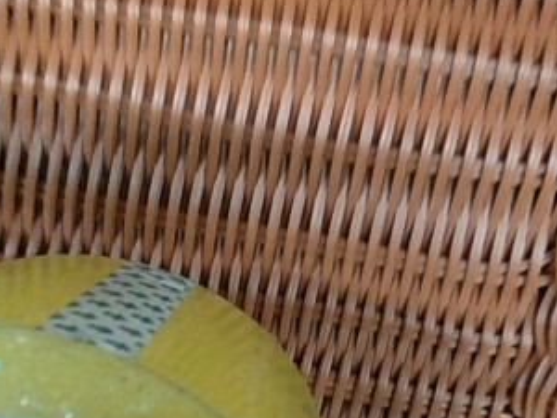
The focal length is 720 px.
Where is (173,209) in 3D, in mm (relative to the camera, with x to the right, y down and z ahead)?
(-26, 0, 184)

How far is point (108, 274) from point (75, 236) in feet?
0.162

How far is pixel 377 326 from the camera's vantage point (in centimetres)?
18.6

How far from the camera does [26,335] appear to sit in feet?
0.361

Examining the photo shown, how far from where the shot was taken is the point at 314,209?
0.180 m

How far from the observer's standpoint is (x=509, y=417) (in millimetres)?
185

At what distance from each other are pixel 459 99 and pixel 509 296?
51 millimetres

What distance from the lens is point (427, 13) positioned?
0.557 ft

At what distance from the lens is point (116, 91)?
0.588 ft

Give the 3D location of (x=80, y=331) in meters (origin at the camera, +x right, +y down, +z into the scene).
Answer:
(-0.031, 0.019, 0.114)

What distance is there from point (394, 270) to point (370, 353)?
0.023 metres

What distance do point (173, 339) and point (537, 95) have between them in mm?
104

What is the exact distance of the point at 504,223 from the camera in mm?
175

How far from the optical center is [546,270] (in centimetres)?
17.8

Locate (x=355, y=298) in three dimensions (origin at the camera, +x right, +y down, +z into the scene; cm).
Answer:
(2.0, 2.3, 18.3)

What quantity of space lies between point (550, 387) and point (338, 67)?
94 millimetres

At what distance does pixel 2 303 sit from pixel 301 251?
0.082 meters

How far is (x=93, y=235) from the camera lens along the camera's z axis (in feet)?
0.621
